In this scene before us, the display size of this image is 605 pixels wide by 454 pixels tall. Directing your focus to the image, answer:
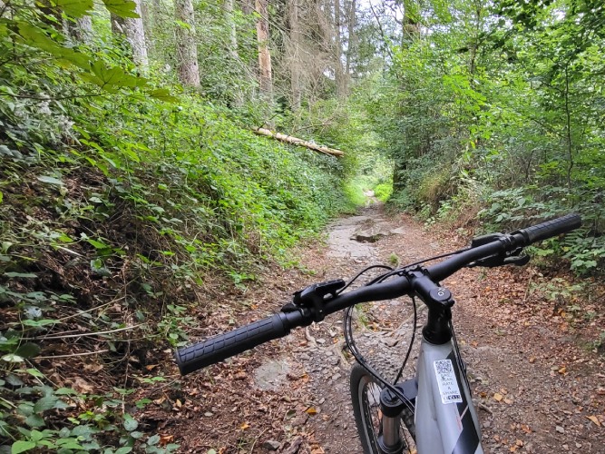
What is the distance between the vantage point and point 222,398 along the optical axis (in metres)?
2.71

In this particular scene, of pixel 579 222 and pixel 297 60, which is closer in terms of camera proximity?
pixel 579 222

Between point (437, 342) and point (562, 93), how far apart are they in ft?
15.2

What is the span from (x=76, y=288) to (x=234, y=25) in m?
8.82

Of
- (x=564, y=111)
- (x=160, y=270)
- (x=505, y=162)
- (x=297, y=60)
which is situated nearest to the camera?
(x=160, y=270)

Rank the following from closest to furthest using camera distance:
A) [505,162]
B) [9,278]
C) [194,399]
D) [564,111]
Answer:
[9,278] → [194,399] → [564,111] → [505,162]

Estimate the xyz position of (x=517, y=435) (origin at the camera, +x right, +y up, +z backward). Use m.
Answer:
(1.71, -1.65, -2.47)

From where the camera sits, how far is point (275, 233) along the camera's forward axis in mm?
5866

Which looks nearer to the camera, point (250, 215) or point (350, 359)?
point (350, 359)

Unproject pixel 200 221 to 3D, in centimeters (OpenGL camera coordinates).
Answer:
(-134, 8, -422)

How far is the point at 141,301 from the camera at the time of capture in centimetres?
293

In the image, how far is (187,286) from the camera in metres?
3.45

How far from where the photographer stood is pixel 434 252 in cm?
671

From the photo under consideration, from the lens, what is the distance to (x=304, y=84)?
12.3 m

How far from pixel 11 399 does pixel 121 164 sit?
2.41 metres

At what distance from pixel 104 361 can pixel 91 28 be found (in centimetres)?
482

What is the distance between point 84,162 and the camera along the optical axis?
130 inches

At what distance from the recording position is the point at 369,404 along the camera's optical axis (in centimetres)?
224

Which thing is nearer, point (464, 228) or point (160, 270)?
point (160, 270)

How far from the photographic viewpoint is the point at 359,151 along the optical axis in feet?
54.0

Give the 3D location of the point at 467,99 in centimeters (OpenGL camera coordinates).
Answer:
(369, 284, -697)

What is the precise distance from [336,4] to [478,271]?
1249cm

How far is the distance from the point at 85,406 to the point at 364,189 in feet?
79.9
